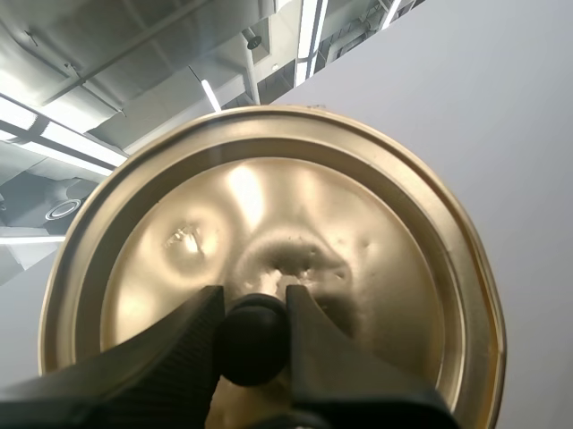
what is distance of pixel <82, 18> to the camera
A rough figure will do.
55 centimetres

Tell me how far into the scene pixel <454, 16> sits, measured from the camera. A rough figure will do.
45 centimetres

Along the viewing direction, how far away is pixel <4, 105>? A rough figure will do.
49 centimetres

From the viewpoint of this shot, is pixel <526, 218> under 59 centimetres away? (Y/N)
Y

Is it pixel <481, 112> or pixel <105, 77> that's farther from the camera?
Pixel <105, 77>

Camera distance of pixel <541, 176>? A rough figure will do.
45 centimetres

